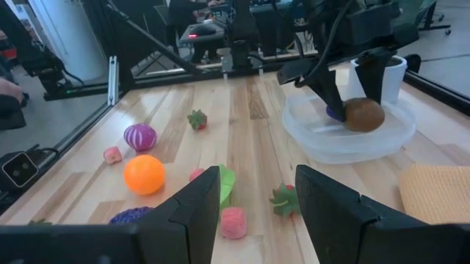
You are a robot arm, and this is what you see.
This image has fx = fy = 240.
lateral move to align with the small red strawberry at [198, 117] - 3.3 in to the left
the kiwi forward separation from the jaw tips along the approach axis - 8.3 in
the small red strawberry at [198, 117] distance along gripper axis - 13.6 in
the kiwi L/R of the fingertips - right
